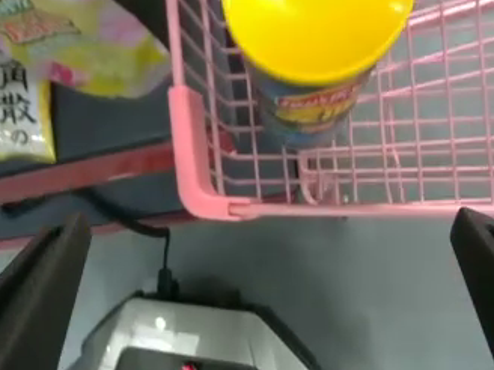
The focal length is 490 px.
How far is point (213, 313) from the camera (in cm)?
88.2
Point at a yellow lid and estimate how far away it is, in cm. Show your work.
Location: (317, 21)
Opposite edges: (231, 28), (401, 28)
Apparent span = 401 - 231 = 170 px
True span: about 6.0 cm
Distance from the camera = focal length * true span / apparent span = 490 * 6.0 / 170 = 17.3 cm
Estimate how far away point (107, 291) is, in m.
1.18
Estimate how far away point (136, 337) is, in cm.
91.7
